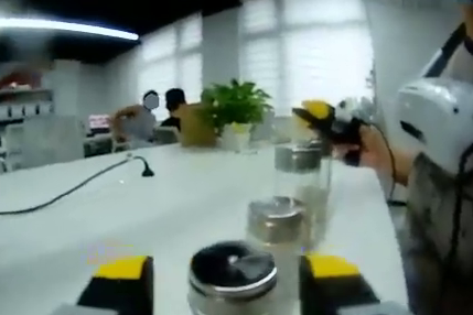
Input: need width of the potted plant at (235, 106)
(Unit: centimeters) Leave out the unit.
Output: 33.5
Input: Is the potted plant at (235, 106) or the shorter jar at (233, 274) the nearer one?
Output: shorter jar
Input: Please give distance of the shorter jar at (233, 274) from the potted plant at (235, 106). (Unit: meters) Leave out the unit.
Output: 1.091
